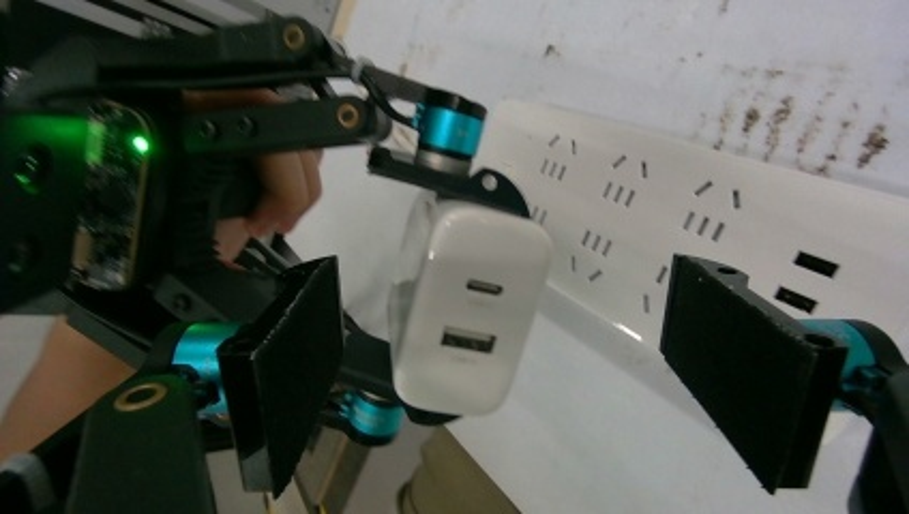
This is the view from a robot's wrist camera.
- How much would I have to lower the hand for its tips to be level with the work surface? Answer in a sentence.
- I'd estimate 14.6 centimeters.
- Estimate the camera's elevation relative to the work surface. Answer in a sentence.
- It's 22.9 centimeters up.
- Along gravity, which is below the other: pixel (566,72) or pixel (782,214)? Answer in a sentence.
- It's pixel (566,72).
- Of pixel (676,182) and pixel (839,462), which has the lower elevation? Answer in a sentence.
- It's pixel (839,462).
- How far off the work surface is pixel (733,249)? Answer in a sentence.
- It's 2.9 centimeters up.
